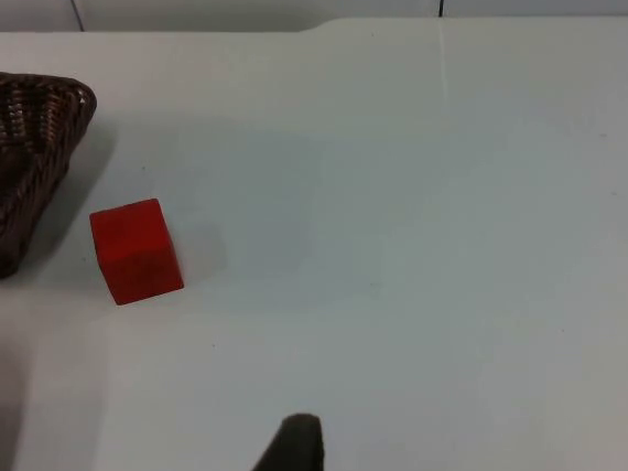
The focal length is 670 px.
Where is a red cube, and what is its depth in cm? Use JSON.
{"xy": [137, 250], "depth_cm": 45.6}
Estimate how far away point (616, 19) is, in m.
0.725
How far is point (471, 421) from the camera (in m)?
0.423
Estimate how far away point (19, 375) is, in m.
0.451
